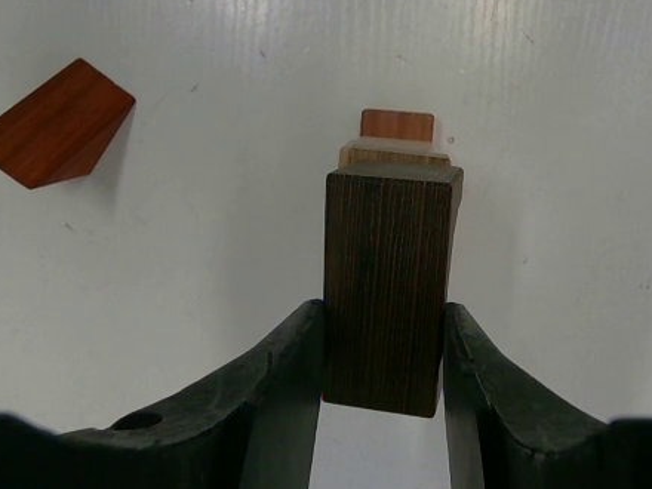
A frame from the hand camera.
Longest side of the loose reddish wedge — how long? -> 0.059 m
which one is more distant the dark brown cuboid or the reddish block -> The reddish block
